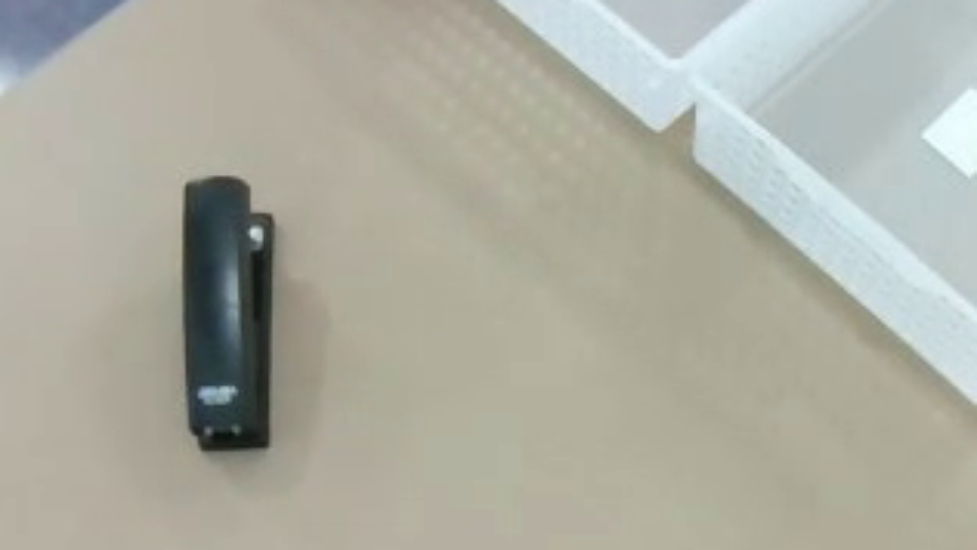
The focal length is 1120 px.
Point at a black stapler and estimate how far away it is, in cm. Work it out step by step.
Position in the image: (221, 310)
Endpoints: (228, 177), (228, 449)
Size in the image = 449 - 177 = 272 px
Physical size ≈ 12.1 cm
Distance from the camera = focal length * physical size / size in the image = 1120 * 12.1 / 272 = 49.8 cm
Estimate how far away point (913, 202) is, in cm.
56.5
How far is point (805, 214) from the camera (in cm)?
51.7
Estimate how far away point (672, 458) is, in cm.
50.5
